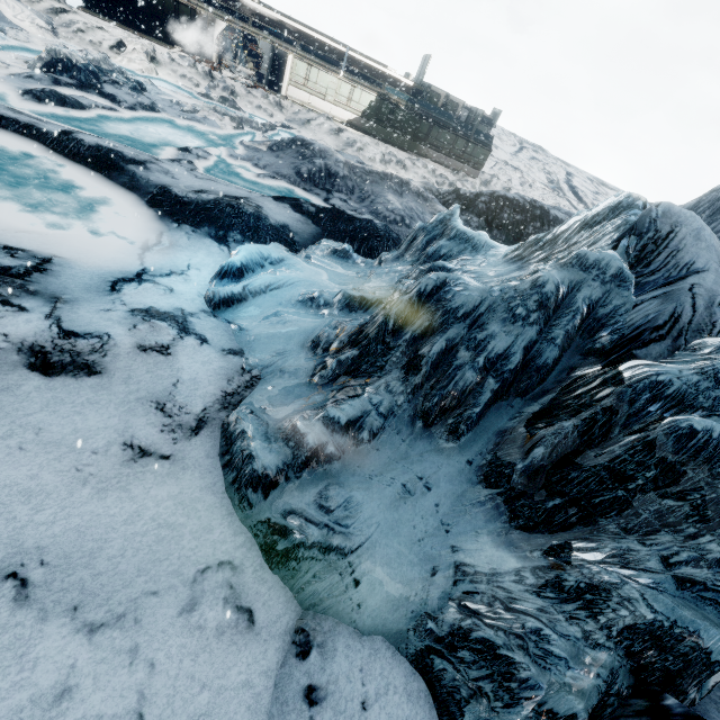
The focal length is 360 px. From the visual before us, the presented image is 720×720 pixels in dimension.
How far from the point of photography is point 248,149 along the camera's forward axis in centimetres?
1809

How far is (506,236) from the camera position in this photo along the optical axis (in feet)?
74.6

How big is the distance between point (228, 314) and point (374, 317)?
3.53 metres

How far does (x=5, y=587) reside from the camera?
3.56 metres

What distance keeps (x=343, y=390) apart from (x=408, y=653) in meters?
3.24

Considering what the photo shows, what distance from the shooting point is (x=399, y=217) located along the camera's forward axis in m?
17.1

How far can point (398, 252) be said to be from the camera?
31.0ft

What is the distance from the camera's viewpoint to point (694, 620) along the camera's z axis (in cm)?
277

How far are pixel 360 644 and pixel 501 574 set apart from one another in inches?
67.4

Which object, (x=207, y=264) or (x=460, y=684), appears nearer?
(x=460, y=684)

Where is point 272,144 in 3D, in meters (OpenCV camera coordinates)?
(-4.44, -10.96, 18.31)

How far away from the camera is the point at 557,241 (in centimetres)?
684

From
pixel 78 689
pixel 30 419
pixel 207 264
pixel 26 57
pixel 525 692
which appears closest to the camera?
pixel 525 692

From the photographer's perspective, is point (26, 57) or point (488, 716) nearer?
point (488, 716)

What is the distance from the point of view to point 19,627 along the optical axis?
3.39m

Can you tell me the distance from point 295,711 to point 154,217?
1119 centimetres

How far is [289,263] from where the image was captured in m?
9.45

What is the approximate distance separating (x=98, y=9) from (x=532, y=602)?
40029 millimetres

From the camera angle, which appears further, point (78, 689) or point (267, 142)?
point (267, 142)

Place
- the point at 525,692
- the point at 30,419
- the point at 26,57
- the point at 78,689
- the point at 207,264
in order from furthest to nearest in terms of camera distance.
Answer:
the point at 26,57
the point at 207,264
the point at 30,419
the point at 78,689
the point at 525,692

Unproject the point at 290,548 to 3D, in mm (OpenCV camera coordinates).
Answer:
(-845, 2302, 4398)

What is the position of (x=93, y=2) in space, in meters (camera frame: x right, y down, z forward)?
(-18.52, -24.87, 25.06)

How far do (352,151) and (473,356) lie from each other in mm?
26662
